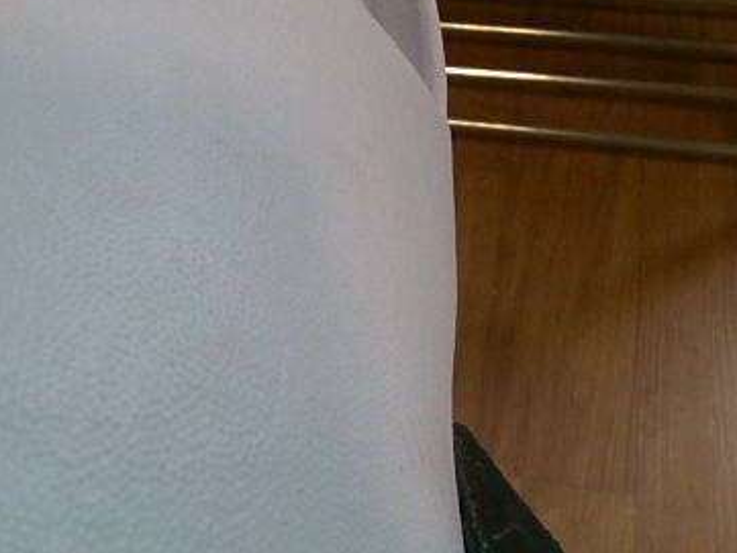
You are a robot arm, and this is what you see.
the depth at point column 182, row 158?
The camera is 63 millimetres from point column 182, row 158.

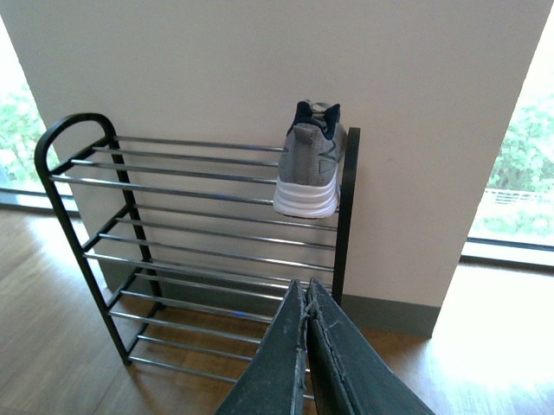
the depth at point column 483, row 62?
The camera is 502 millimetres from point column 483, row 62.

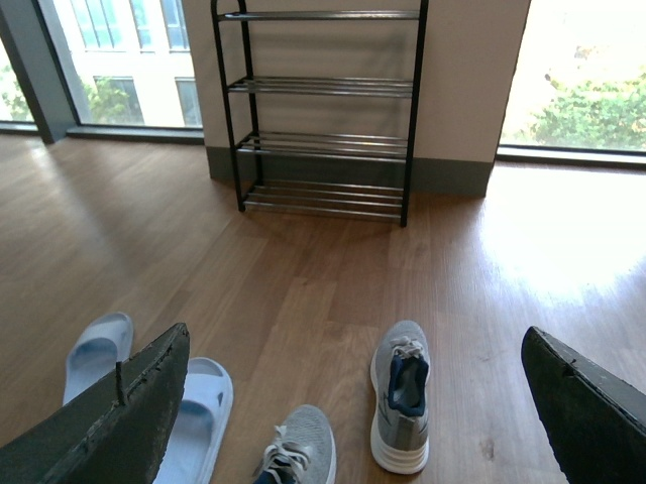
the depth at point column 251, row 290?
The camera is 904 millimetres from point column 251, row 290.

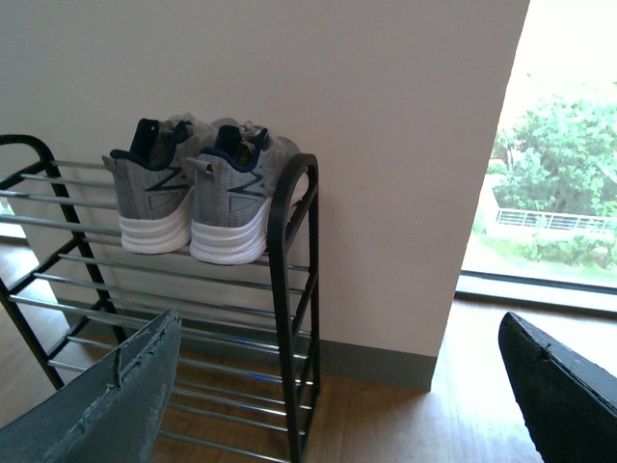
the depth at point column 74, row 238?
The camera is 756 millimetres from point column 74, row 238.

